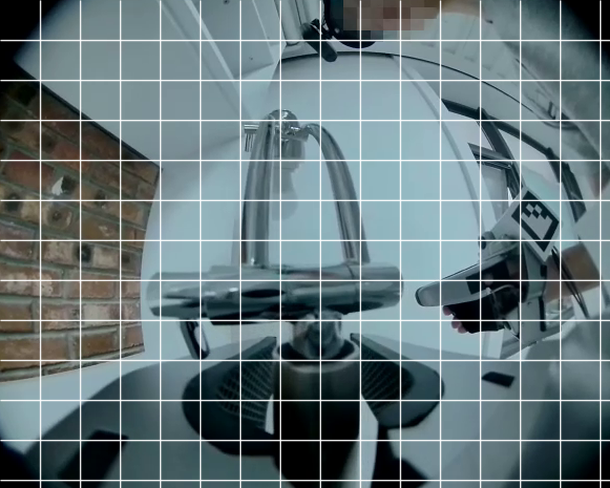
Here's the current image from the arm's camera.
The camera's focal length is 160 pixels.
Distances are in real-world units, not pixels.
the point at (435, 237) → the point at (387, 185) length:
25.3 cm.
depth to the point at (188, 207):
24.8 cm.
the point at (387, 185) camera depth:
52.4 cm.
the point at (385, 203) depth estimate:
51.2 cm.
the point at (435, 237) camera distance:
45.7 cm.
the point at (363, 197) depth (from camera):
52.8 cm.
